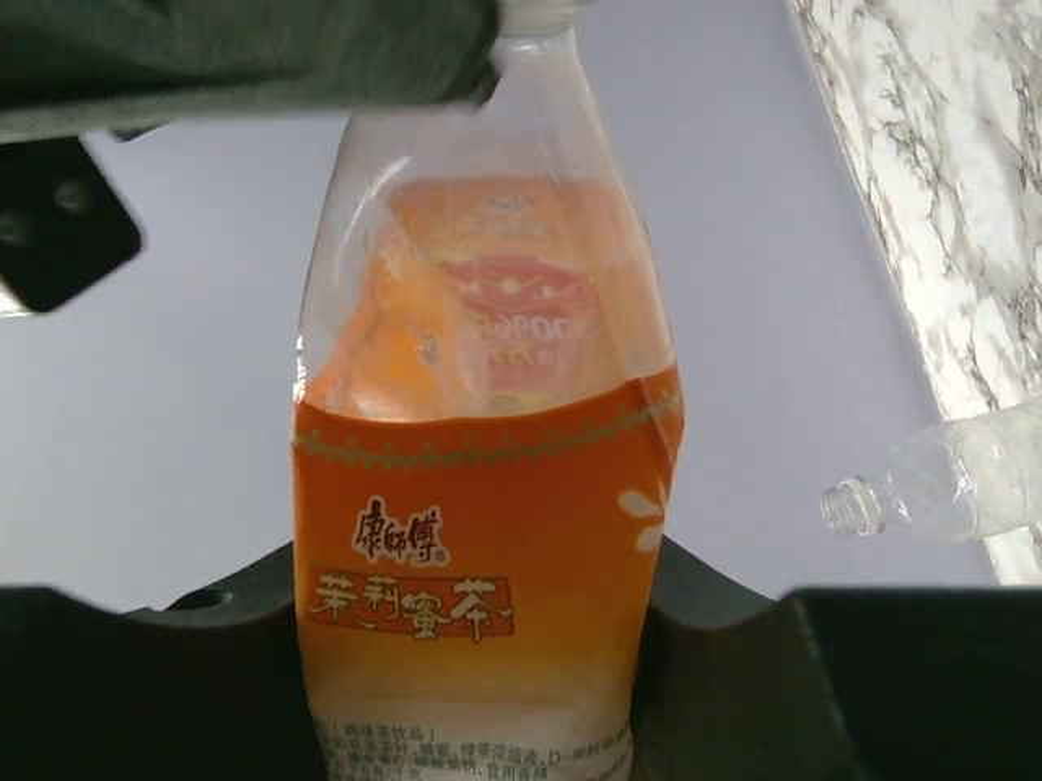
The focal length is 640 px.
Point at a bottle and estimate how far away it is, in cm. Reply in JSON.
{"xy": [964, 480], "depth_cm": 32.5}
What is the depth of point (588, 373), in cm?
6.8
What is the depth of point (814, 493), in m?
0.621
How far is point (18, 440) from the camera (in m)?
0.695
